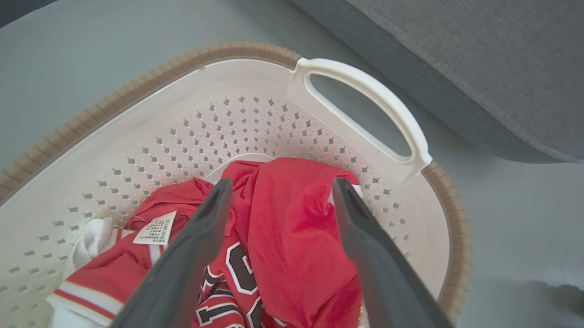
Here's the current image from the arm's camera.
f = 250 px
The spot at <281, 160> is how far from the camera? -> The range from the camera to the spot at <281, 160> is 23.2 centimeters.
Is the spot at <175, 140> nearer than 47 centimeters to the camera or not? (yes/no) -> Yes.
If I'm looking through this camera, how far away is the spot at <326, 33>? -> The estimated depth of the spot at <326, 33> from the camera is 40.5 centimeters.
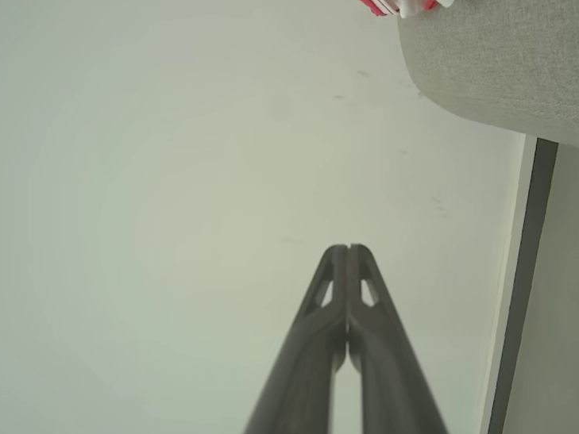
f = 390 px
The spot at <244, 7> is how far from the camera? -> The range from the camera to the spot at <244, 7> is 55.5 centimeters.
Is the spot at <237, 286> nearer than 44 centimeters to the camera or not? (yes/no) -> No.
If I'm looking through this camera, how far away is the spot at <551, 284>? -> The estimated depth of the spot at <551, 284> from the camera is 62.1 centimeters.
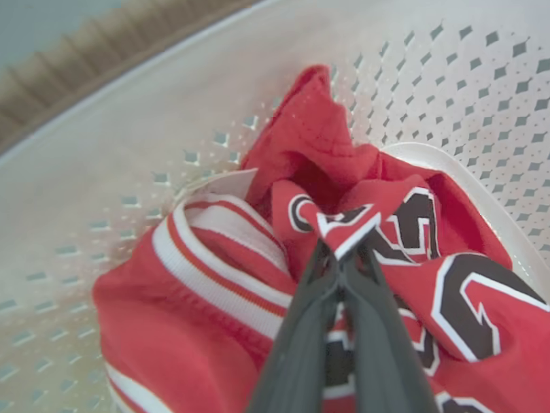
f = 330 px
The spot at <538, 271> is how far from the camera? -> The range from the camera to the spot at <538, 271> is 17.2 centimeters.
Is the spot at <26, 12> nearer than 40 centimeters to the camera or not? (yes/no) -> Yes.
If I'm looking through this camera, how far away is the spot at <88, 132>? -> The estimated depth of the spot at <88, 132> from the camera is 10.5 centimeters.
